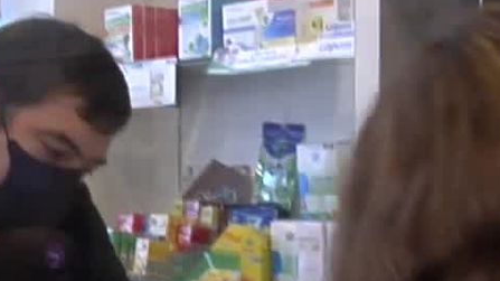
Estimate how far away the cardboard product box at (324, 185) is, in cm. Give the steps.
Opposite edges: (324, 143), (324, 219)
Actual size ≈ 12.2 cm
Size in pixels = 219 − 143 = 76 px
Focal length ≈ 1360 px
Distance = focal length × actual size / size in pixels = 1360 × 12.2 / 76 = 218.3 cm
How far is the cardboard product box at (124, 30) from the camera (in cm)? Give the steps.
Opposite edges: (124, 5), (124, 62)
Actual size ≈ 8.6 cm
Size in pixels = 62 − 5 = 57 px
Distance = focal length × actual size / size in pixels = 1360 × 8.6 / 57 = 205.2 cm
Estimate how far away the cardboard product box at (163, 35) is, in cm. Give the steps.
Opposite edges: (165, 6), (164, 58)
Actual size ≈ 8.0 cm
Size in pixels = √((165 − 164)² + (58 − 6)²) = 52 px
Distance = focal length × actual size / size in pixels = 1360 × 8.0 / 52 = 209.2 cm
